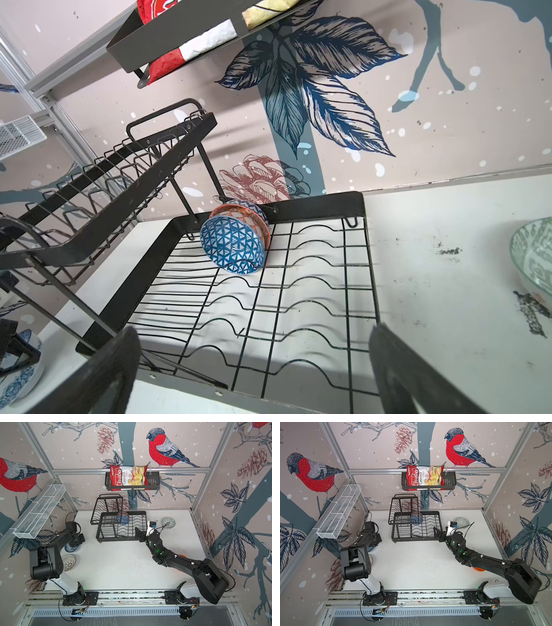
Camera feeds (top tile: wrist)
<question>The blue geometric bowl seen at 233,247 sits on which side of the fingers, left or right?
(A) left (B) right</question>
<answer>A</answer>
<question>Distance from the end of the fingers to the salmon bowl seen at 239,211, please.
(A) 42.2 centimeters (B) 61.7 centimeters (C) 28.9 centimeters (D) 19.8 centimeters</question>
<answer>C</answer>
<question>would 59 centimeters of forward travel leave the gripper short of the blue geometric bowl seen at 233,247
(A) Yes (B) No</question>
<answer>B</answer>
